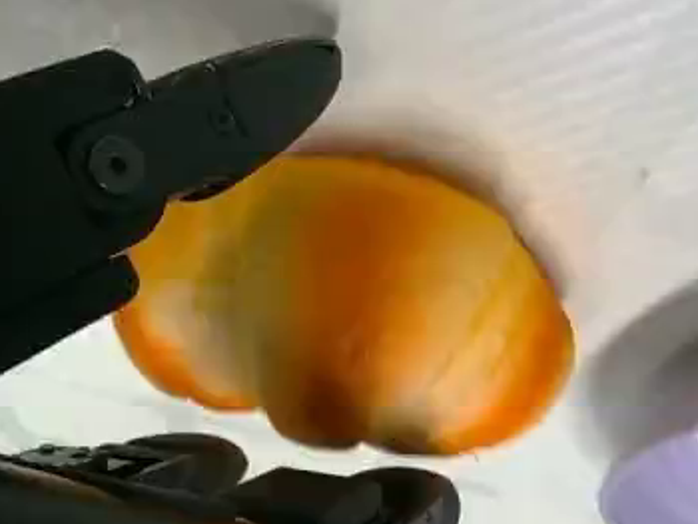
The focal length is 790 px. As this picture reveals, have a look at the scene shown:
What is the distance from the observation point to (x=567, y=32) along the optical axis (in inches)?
4.88

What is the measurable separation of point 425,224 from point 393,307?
16mm

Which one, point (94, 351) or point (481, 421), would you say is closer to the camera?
point (481, 421)

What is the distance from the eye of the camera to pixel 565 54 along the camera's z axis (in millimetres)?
127

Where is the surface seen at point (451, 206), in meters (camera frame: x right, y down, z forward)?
(0.019, -0.010, 0.146)

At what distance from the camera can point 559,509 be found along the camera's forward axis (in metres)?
0.312

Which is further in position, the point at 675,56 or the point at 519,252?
the point at 519,252

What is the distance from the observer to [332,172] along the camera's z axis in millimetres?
141

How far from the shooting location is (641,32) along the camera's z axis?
12.2cm

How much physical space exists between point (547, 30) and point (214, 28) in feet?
0.179

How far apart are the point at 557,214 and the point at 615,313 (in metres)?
0.039

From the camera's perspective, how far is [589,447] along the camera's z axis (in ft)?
0.829

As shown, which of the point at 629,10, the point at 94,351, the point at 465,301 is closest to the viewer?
the point at 629,10

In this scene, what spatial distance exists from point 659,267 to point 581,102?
50mm

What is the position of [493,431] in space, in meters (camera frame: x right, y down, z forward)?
(0.030, 0.035, 0.162)

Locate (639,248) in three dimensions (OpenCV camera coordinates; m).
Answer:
(0.059, -0.003, 0.163)

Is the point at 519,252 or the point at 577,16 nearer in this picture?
the point at 577,16

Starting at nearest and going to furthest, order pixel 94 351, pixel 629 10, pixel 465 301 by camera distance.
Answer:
pixel 629 10 < pixel 465 301 < pixel 94 351

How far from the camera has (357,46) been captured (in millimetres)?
134

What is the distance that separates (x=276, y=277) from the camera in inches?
5.59

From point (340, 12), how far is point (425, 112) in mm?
25

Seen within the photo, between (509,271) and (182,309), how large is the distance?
0.063 metres

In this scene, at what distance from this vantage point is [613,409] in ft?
0.745
